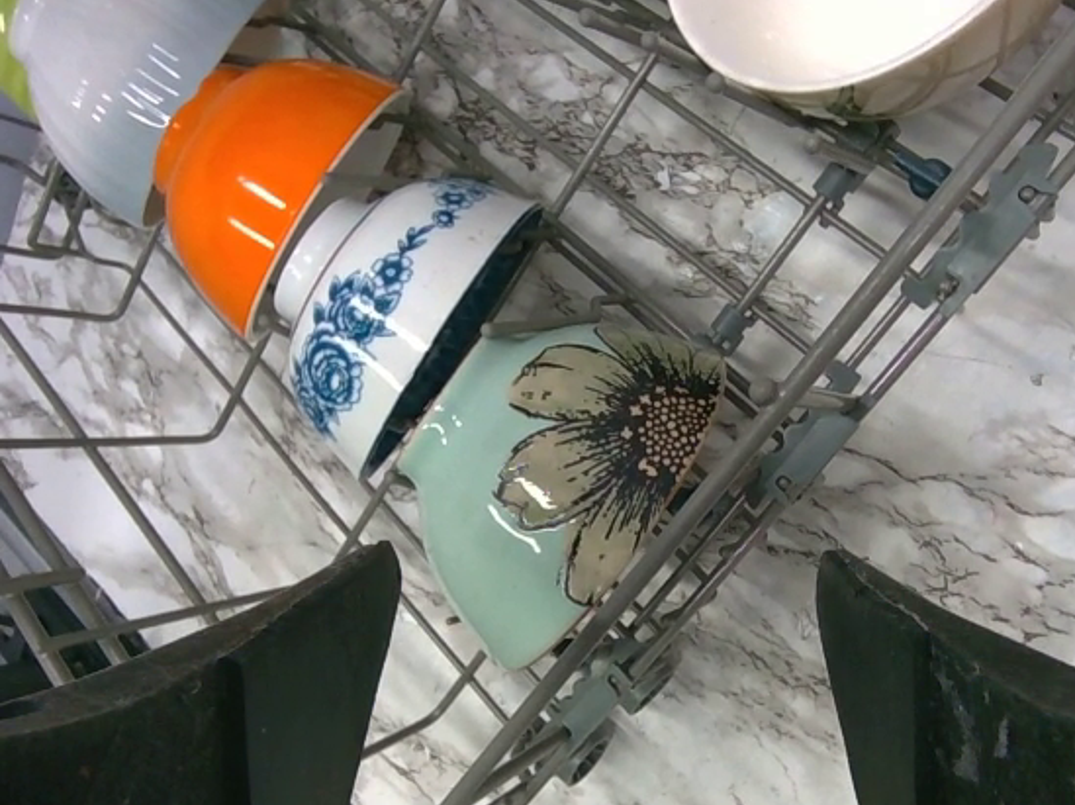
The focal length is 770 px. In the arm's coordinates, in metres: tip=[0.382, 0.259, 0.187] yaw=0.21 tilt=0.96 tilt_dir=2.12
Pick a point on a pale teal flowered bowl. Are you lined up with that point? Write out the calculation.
Pale teal flowered bowl: at (551, 457)
Going straight down, the gripper lands at: (627, 562)
Offset right in the picture: about -0.033 m
Offset up in the picture: about 0.023 m
Picture right, in the arm's axes = (cos(yaw), sin(yaw)) = (cos(0.21), sin(0.21)) = (0.978, 0.208)
Picture up, in the arm's axes = (-sin(yaw), cos(yaw)) = (-0.208, 0.978)
Move = offset right * picture right + offset up * picture up = -0.033 * (0.978, 0.208) + 0.023 * (-0.208, 0.978) = (-0.037, 0.016) m
New position = tip + move = (0.382, 0.259) + (-0.037, 0.016) = (0.345, 0.275) m
Length of the move = sqrt((-0.037)^2 + 0.016^2) = 0.040 m
Lined up (within 0.02 m)? 0.040 >= 0.02, so no
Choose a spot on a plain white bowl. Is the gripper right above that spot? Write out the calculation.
Plain white bowl: at (114, 61)
Going straight down, the gripper lands at: (627, 562)
Offset right in the picture: about -0.211 m
Offset up in the picture: about 0.170 m
Picture right, in the arm's axes = (cos(yaw), sin(yaw)) = (cos(0.21), sin(0.21)) = (0.978, 0.208)
Picture up, in the arm's axes = (-sin(yaw), cos(yaw)) = (-0.208, 0.978)
Move = offset right * picture right + offset up * picture up = -0.211 * (0.978, 0.208) + 0.170 * (-0.208, 0.978) = (-0.242, 0.122) m
New position = tip + move = (0.382, 0.259) + (-0.242, 0.122) = (0.140, 0.381) m
Length of the move = sqrt((-0.242)^2 + 0.122^2) = 0.271 m
Lined up (within 0.02 m)? 0.271 >= 0.02, so no
